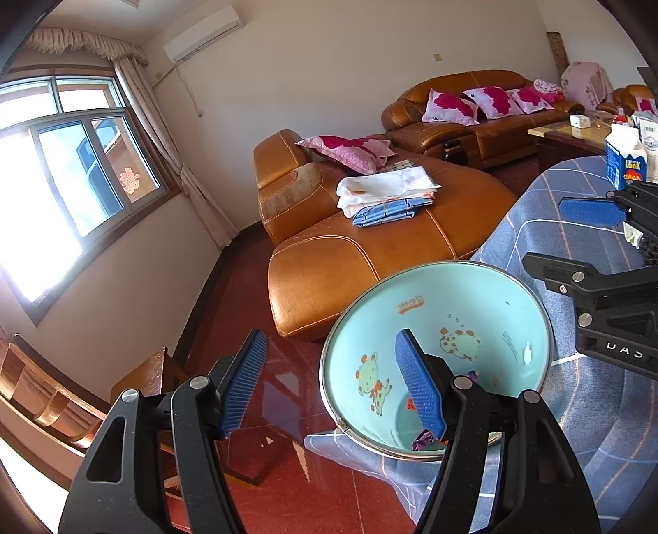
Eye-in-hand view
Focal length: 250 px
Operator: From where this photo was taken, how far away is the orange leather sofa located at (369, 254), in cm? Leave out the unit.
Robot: 79.4
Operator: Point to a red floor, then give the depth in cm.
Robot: (288, 471), 67.0 cm
